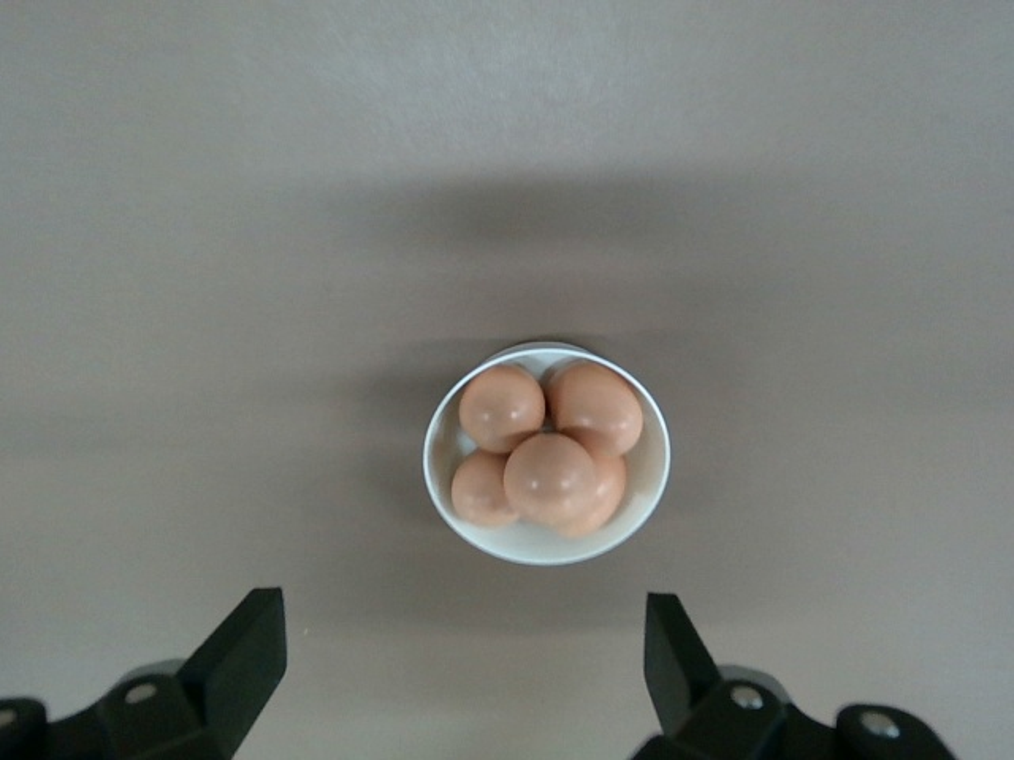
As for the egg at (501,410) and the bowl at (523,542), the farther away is the bowl.
